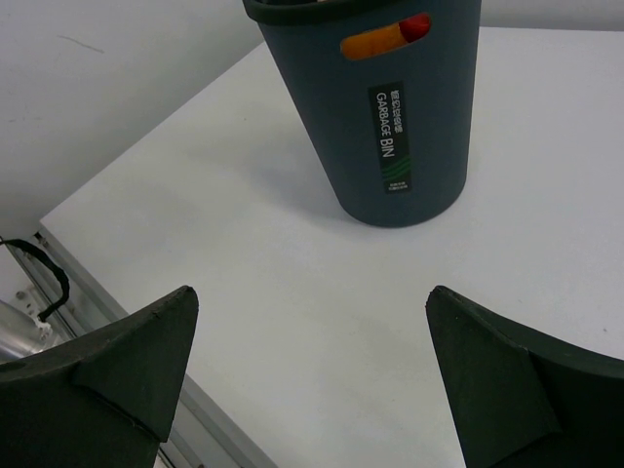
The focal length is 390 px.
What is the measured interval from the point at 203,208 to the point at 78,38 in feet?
1.325

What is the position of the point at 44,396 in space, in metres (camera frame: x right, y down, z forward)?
(-0.046, 0.027, 0.064)

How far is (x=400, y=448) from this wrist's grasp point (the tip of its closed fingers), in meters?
0.206

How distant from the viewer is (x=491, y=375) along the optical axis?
0.096 metres

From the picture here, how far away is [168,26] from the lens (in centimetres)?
73.6

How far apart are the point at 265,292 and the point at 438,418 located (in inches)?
8.15

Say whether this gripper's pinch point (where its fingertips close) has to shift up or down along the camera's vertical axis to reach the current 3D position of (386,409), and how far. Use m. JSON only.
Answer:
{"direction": "down", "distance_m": 0.117}

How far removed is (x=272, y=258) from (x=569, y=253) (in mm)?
296

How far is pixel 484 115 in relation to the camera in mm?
489

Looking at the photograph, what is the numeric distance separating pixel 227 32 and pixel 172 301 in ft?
2.819

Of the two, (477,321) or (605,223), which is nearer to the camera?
(477,321)

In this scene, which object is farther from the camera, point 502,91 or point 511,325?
point 502,91

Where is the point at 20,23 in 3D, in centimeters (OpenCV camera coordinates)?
(-46.0, -33.2, 58.8)

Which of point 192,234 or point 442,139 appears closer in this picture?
point 442,139

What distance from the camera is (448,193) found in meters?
0.396

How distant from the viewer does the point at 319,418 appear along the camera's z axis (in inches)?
12.53

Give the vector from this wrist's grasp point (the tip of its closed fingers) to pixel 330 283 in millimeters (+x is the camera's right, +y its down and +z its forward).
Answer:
(14, 24, 248)

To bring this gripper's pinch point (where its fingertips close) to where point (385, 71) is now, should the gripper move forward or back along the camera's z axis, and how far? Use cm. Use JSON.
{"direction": "forward", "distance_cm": 12.2}

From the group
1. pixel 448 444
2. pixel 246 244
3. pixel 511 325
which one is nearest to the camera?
pixel 511 325

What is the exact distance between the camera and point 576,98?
0.462 metres

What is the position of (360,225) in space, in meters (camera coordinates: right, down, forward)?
(0.046, -0.015, 0.433)

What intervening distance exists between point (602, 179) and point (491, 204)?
0.108m

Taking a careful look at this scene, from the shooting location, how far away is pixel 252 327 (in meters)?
0.391

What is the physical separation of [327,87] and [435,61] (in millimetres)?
80

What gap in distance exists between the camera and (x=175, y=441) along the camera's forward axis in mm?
347

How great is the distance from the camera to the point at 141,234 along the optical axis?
1.741 feet

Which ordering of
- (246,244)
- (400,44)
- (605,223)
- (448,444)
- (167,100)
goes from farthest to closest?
(167,100)
(246,244)
(605,223)
(448,444)
(400,44)
